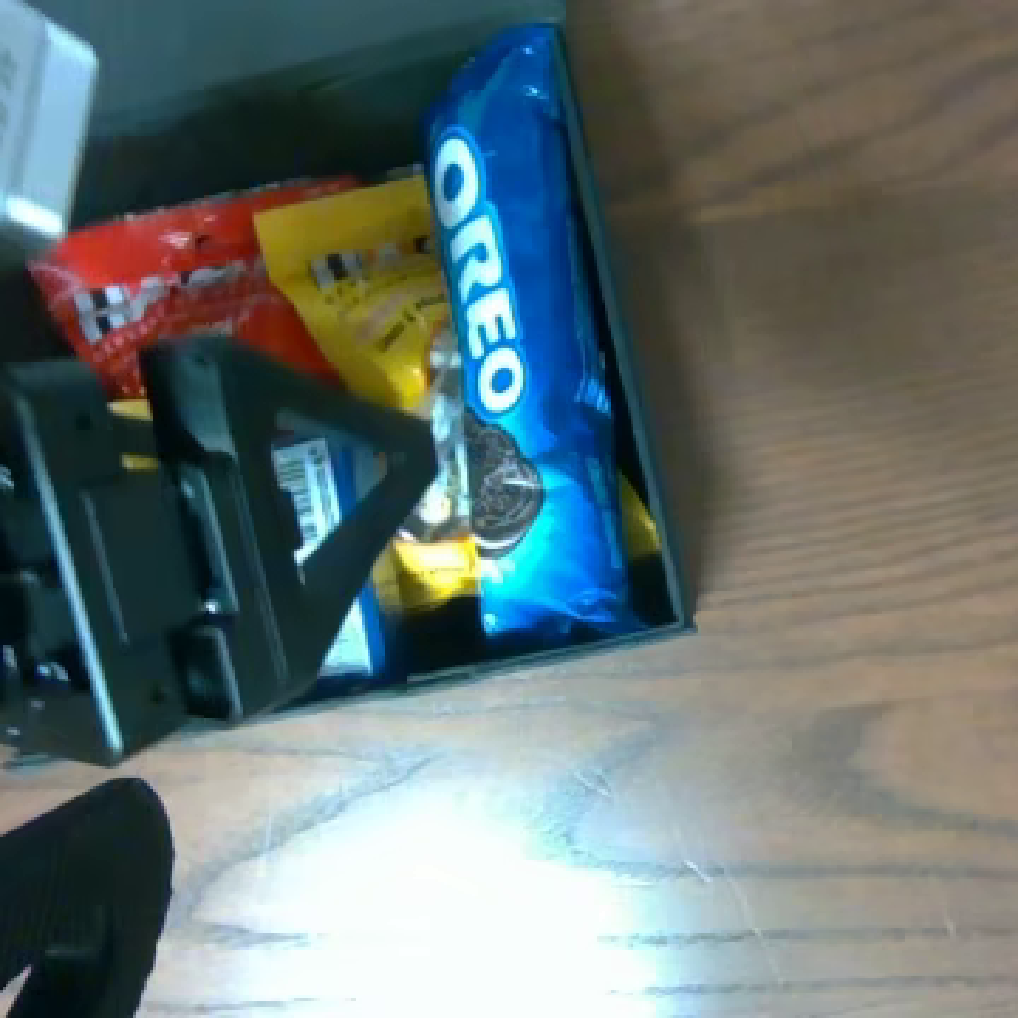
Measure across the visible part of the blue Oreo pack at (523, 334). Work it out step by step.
True size: about 3.7 cm
Edge pixels: (463, 342), (594, 326)
Size in the image = sqrt((594 - 463)^2 + (342 - 326)^2) = 132 px
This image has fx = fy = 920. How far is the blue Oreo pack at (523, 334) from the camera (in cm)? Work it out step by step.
Depth = focal length * true size / size in the image = 920 * 3.7 / 132 = 25.8 cm
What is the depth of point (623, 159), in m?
0.340
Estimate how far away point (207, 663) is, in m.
0.154
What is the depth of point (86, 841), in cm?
8.3
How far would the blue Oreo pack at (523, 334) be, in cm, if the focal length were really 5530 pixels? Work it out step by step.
Depth = focal length * true size / size in the image = 5530 * 3.7 / 132 = 155.0 cm
